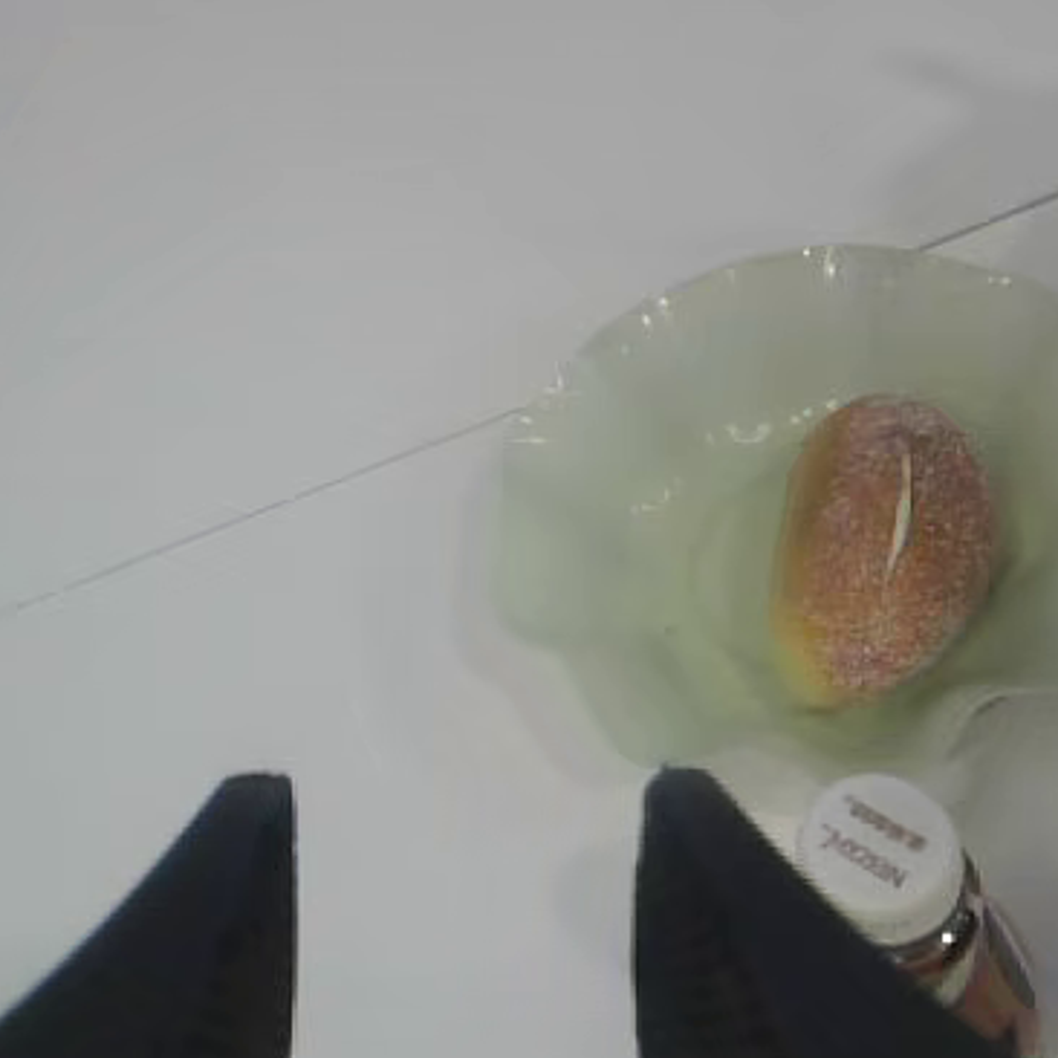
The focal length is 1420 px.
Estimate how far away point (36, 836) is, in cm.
57.3
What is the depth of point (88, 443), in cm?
69.7
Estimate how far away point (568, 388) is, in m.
0.537
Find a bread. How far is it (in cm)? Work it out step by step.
Position in the image: (886, 553)
Edge pixels: (865, 700), (908, 400)
Apparent span = √((908 - 865)² + (700 - 400)²) = 303 px
Physical span ≈ 10.2 cm
Depth = focal length × physical span / apparent span = 1420 × 10.2 / 303 = 47.8 cm
